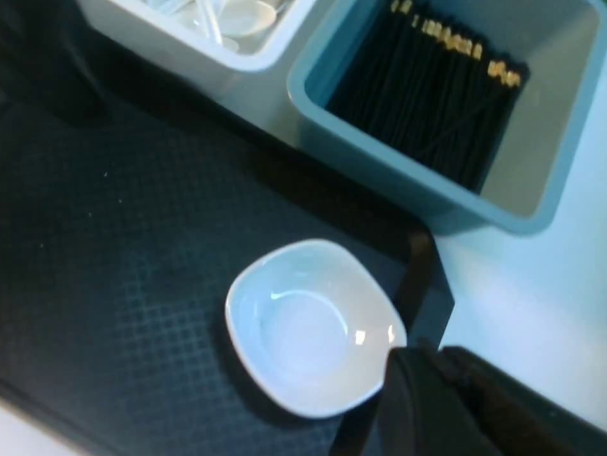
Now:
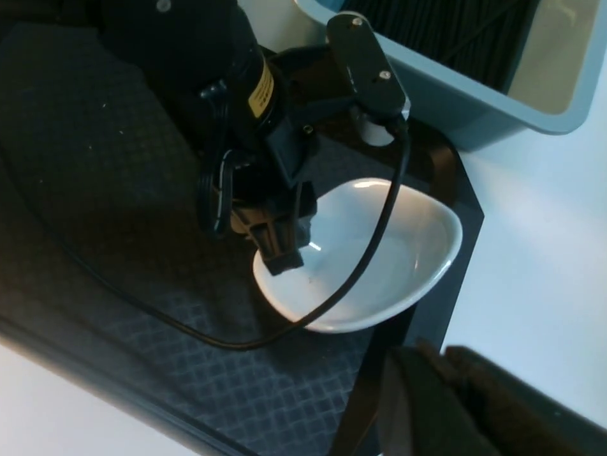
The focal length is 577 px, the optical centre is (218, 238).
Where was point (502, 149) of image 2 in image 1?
[474, 234]
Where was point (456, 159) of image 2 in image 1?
[431, 243]
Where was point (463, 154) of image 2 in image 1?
[438, 238]
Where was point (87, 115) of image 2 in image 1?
[89, 183]
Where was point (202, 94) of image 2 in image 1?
moved
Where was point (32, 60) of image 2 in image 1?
[39, 127]
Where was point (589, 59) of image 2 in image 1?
[556, 164]
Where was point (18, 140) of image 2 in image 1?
[22, 204]
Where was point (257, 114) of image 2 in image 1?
moved
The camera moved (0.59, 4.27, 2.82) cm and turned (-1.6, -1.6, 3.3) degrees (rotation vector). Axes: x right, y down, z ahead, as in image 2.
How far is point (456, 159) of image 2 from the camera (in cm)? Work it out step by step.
Same point in image 1: (431, 243)
Lens distortion: small
Without the rotation = (431, 243) rotated by (1.6, 1.6, -3.3) degrees = (449, 214)
Shift in y = 214 - 159 = 55 px
Pixels from centre = 214 - 238 = -24 px
Depth = (focal length · move down - pixels from centre · move ahead) / shift = (577 · 4.27 - (-24) · 2.82) / 55 = (2463.79 - (-67.68)) / 55 = 2531.47 / 55 = 46.0 cm
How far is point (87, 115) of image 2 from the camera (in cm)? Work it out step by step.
Same point in image 1: (89, 183)
Lens distortion: small
Without the rotation = (89, 183) rotated by (1.6, 1.6, -3.3) degrees = (102, 174)
Shift in y = 174 - 115 = 59 px
Pixels from centre = 174 - 238 = -64 px
Depth = (focal length · move down - pixels from centre · move ahead) / shift = (577 · 4.27 - (-64) · 2.82) / 59 = (2463.79 - (-180.48)) / 59 = 2644.27 / 59 = 44.8 cm
